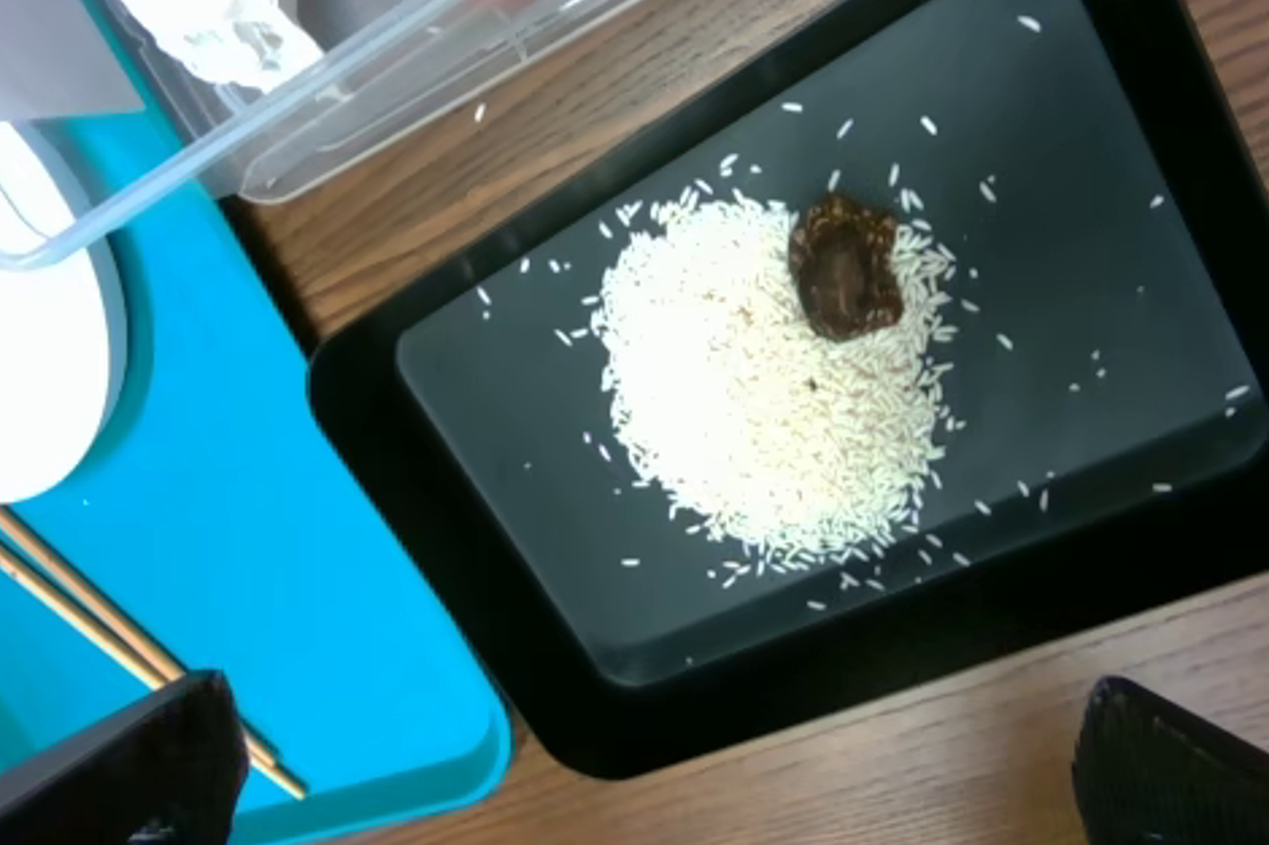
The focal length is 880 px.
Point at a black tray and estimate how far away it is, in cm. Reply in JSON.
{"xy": [652, 665], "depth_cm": 34.2}
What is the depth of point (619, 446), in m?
0.31
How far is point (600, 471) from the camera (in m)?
0.32
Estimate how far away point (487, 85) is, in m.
0.27
